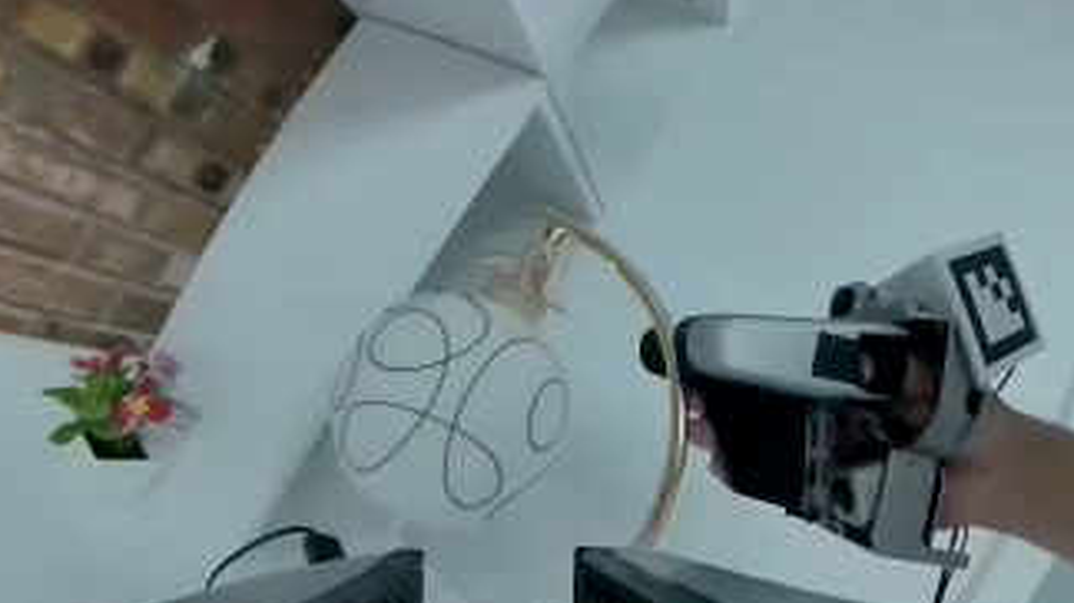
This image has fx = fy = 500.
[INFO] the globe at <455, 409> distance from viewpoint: 0.221 metres
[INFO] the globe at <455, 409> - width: 0.109 metres
